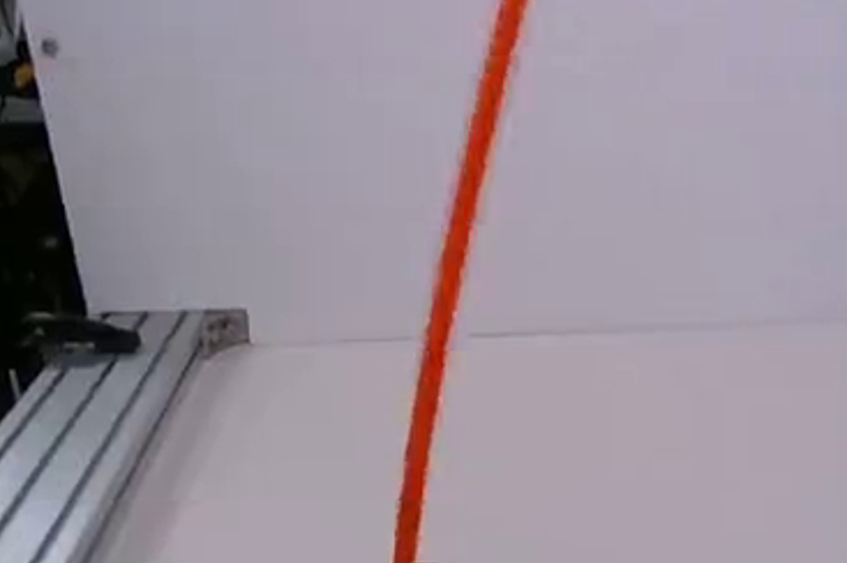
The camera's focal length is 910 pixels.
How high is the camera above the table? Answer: Around 42.2 centimetres.
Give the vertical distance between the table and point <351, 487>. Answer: Around 0.0 centimetres.
